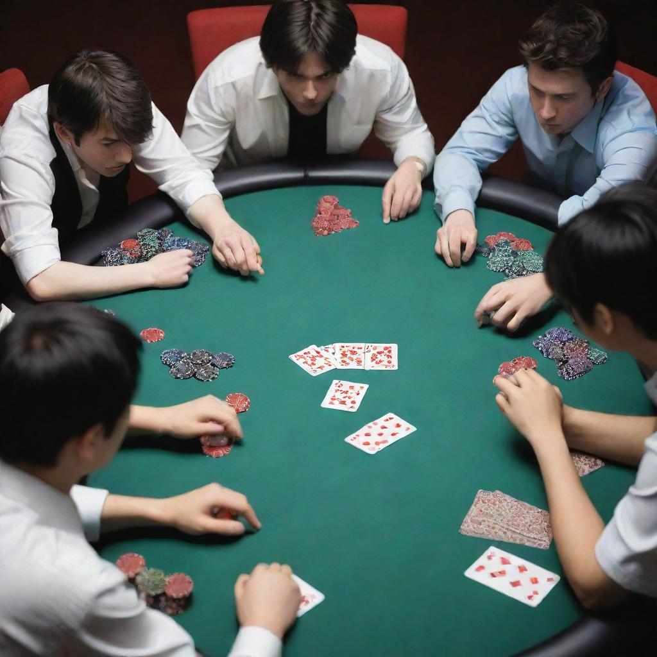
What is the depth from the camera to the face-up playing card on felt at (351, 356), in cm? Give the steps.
Edge pixels: (333, 356), (365, 356)
Real size across the view ≈ 7.9 cm
Size in pixels = 365 − 333 = 32 px
Focal length ≈ 770 px
Distance from the camera = focal length × real size / size in pixels = 770 × 7.9 / 32 = 190.1 cm
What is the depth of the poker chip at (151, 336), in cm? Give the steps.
Edge pixels: (140, 336), (164, 334)
Real size across the view ≈ 6.5 cm
Size in pixels = √((164 − 140)² + (336 − 334)²) = 24 px
Distance from the camera = focal length × real size / size in pixels = 770 × 6.5 / 24 = 208.5 cm
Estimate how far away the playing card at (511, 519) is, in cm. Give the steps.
Edge pixels: (461, 523), (552, 539)
Real size across the view ≈ 18.0 cm
Size in pixels = √((552 − 461)² + (539 − 523)²) = 92 px
Distance from the camera = focal length × real size / size in pixels = 770 × 18.0 / 92 = 150.7 cm
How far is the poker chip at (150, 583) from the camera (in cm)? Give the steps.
Edge pixels: (134, 581), (165, 581)
Real size across the view ≈ 5.5 cm
Size in pixels = 165 − 134 = 31 px
Distance from the camera = focal length × real size / size in pixels = 770 × 5.5 / 31 = 136.6 cm
